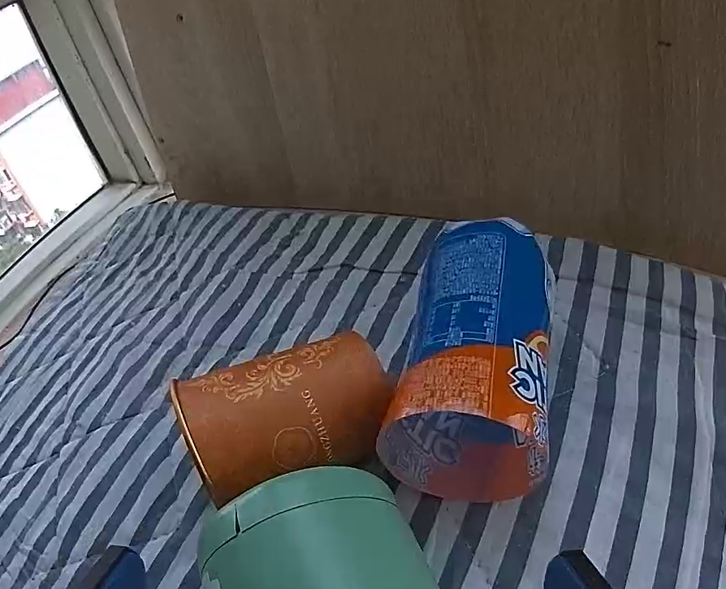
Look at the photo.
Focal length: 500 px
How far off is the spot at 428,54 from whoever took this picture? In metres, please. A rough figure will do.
0.32 metres.
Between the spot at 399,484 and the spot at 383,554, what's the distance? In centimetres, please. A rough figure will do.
9 centimetres.
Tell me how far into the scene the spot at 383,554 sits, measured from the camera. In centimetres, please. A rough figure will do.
12 centimetres.
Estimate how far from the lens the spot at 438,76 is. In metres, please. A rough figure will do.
0.33 metres.
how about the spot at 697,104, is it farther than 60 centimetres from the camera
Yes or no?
No.
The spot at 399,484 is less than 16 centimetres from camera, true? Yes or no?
No.
